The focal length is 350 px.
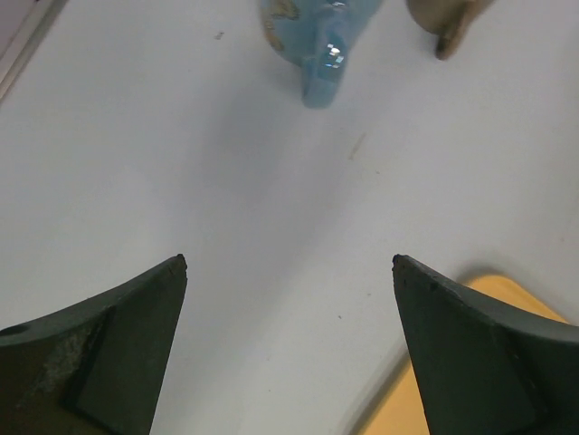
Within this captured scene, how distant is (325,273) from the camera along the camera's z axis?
0.291 metres

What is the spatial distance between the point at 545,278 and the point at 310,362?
22.1cm

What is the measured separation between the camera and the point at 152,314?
114 millimetres

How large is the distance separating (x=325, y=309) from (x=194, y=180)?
0.148 metres

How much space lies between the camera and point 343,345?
0.298 m

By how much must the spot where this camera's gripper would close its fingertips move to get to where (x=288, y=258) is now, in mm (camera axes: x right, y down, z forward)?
(-2, 13, 138)

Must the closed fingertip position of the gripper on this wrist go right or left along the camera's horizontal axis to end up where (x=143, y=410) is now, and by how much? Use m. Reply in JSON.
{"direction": "left", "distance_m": 0.044}

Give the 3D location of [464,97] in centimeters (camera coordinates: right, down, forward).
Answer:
(14.4, -10.3, 29.3)

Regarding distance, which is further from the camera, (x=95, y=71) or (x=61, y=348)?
(x=95, y=71)

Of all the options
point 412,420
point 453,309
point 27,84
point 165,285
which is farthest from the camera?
point 412,420

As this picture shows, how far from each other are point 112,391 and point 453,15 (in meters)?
0.310

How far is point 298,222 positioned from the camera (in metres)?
0.286

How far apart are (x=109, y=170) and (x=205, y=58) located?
0.371ft

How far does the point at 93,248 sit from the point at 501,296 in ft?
1.125

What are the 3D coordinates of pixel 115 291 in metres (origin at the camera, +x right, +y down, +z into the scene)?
(-0.053, 0.021, 0.106)

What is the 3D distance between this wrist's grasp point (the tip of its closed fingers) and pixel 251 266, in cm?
14.1

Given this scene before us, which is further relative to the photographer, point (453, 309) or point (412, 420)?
point (412, 420)

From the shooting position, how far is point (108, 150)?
0.268 meters

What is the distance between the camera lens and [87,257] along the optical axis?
0.272 m

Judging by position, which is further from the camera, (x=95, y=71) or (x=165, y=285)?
(x=95, y=71)

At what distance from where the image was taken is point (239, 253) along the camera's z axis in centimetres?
28.3

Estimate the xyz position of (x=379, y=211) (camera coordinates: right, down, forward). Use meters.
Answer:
(0.072, -0.007, 0.292)

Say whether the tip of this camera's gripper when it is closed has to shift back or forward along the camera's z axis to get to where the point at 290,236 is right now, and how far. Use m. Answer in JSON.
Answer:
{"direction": "forward", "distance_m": 0.137}

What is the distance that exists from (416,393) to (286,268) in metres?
0.160

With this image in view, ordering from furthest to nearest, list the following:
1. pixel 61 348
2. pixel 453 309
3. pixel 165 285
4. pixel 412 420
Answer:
pixel 412 420 > pixel 165 285 > pixel 453 309 > pixel 61 348

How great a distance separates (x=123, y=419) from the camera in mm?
95

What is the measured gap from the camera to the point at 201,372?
11.32 inches
